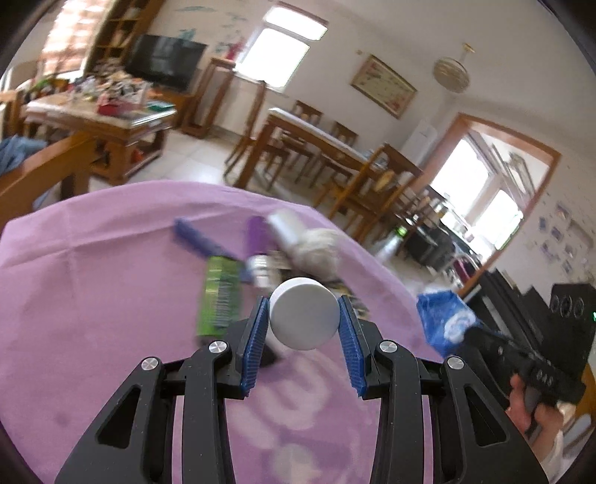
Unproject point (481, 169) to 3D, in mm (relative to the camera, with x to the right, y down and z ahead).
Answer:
(3550, -1552, 3208)

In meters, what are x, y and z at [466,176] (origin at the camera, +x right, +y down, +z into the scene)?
(3.135, -1.353, 3.294)

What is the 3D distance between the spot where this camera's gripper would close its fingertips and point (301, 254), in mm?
123

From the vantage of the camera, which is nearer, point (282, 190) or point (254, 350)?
point (254, 350)

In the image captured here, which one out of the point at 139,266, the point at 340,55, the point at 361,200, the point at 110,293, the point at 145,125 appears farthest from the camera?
the point at 340,55

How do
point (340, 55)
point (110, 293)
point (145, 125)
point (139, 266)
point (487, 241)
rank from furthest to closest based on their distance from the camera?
1. point (487, 241)
2. point (340, 55)
3. point (145, 125)
4. point (139, 266)
5. point (110, 293)

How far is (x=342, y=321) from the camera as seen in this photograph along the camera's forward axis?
11.0 cm

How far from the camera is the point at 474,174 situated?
327.1 cm

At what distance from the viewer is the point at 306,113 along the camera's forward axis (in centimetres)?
273.8

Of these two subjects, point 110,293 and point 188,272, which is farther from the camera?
point 188,272

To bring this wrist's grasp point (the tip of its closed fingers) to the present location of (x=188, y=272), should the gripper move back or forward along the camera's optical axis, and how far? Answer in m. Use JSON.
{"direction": "forward", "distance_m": 0.051}

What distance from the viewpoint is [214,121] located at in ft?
9.026

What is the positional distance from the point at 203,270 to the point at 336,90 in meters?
3.410

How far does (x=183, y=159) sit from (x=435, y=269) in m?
3.587

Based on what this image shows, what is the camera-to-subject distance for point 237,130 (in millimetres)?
2873

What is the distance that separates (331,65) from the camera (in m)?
2.429

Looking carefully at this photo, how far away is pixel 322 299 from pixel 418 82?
4.012 meters

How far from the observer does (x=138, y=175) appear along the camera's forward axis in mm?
1381

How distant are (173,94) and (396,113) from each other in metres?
3.189

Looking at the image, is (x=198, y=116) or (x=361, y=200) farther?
(x=198, y=116)

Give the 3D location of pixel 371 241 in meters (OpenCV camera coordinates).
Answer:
(0.859, -0.091, 2.628)

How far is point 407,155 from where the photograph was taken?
2.960 m

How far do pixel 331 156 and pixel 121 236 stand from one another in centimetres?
182.7

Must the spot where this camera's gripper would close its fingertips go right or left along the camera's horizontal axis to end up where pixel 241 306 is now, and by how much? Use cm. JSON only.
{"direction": "left", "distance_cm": 4.7}

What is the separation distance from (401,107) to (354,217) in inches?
85.18

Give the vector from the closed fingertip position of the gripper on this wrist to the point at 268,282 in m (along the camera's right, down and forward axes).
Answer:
(-0.027, -0.005, 0.076)

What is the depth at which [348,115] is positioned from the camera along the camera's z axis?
9.486 ft
